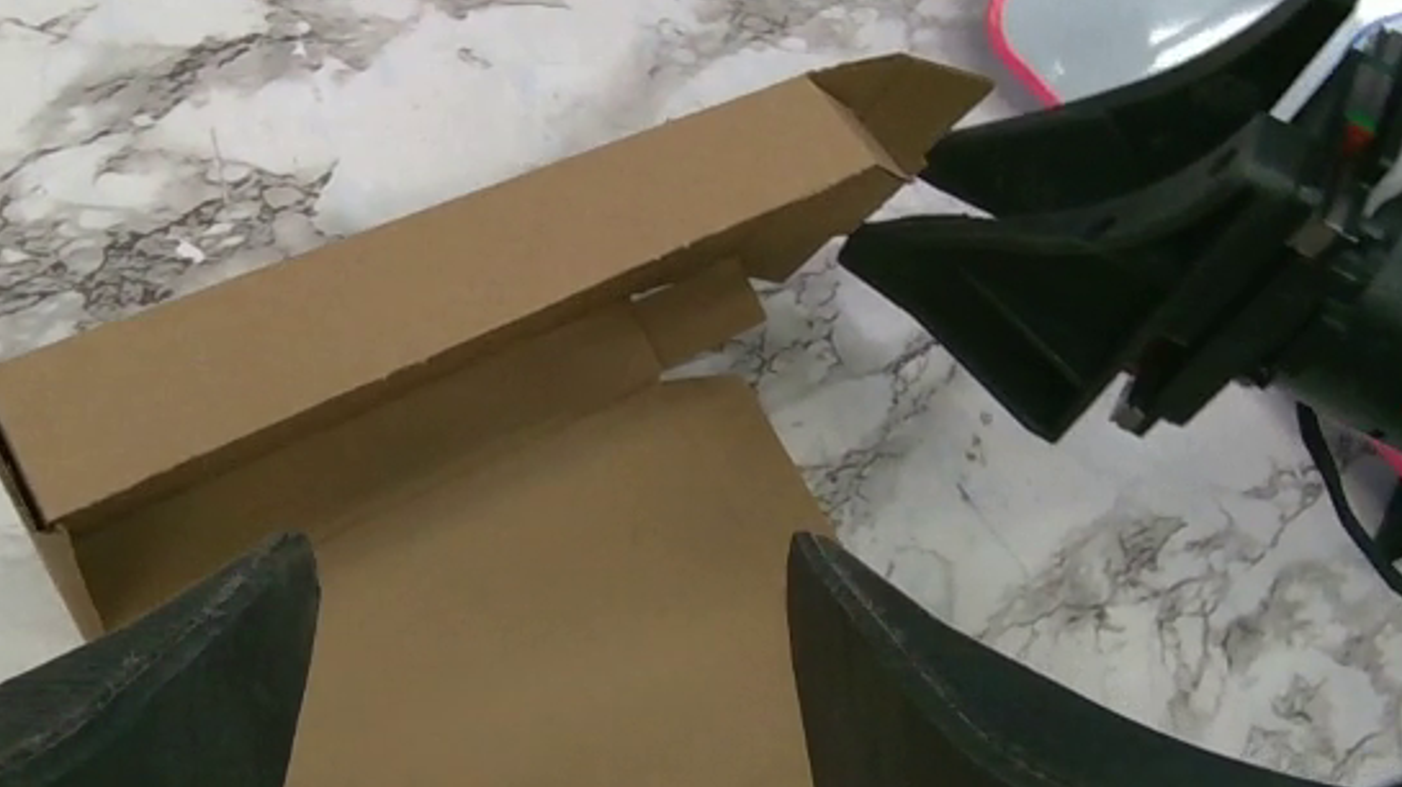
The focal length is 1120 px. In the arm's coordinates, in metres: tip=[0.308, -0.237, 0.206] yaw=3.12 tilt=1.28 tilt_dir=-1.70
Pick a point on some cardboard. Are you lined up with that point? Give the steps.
Cardboard: pixel (541, 603)
Where the gripper would land if it went straight down: (339, 724)
Error right in the image ≈ 0.059 m
Error up in the image ≈ 0.039 m
Image right, in the arm's axes = (cos(yaw), sin(yaw)) = (cos(3.12), sin(3.12)) = (-1.000, 0.022)
Image up, in the arm's axes = (-sin(yaw), cos(yaw)) = (-0.022, -1.000)
Move = error right * image right + error up * image up = 0.059 * (-1.000, 0.022) + 0.039 * (-0.022, -1.000) = (-0.060, -0.038) m
Goal = tip + move = (0.308, -0.237) + (-0.060, -0.038) = (0.248, -0.275) m
Length of the move = sqrt((-0.060)^2 + (-0.038)^2) = 0.071 m
Lined up (within 0.02 m)? 0.071 >= 0.02, so no
